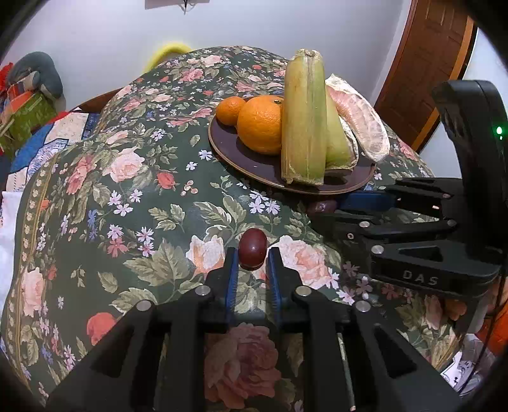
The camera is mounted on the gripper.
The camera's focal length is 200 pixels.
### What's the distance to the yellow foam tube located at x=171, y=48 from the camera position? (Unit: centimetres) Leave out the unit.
87.6

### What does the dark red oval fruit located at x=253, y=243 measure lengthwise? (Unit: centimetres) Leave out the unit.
2.8

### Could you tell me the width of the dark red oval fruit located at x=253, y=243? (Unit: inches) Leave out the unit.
0.7

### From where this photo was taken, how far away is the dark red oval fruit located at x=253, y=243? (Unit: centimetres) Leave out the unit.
11.9

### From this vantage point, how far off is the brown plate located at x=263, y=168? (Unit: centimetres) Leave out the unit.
18.0

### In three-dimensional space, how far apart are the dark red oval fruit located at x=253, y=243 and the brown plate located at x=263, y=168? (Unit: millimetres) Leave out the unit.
85

